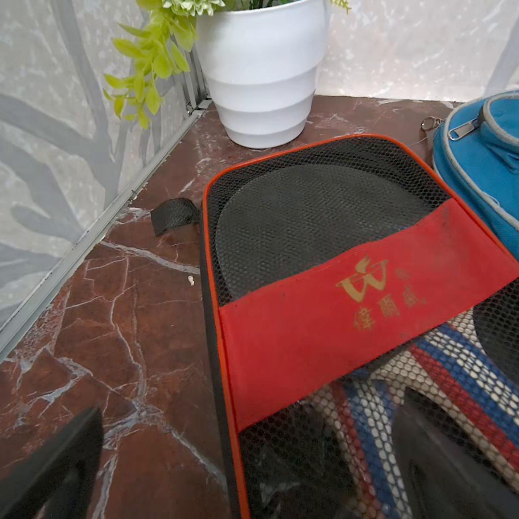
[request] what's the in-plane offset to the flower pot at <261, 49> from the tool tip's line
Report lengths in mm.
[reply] right by 12 / up by 122
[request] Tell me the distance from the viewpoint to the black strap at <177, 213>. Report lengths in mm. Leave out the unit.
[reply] 234
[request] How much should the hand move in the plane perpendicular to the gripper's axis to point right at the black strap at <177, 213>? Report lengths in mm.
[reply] left by 55 / up by 12
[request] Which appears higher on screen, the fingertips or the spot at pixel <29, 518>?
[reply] the fingertips
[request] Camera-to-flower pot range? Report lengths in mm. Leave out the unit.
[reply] 226
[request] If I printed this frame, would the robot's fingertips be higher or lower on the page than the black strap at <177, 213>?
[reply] lower
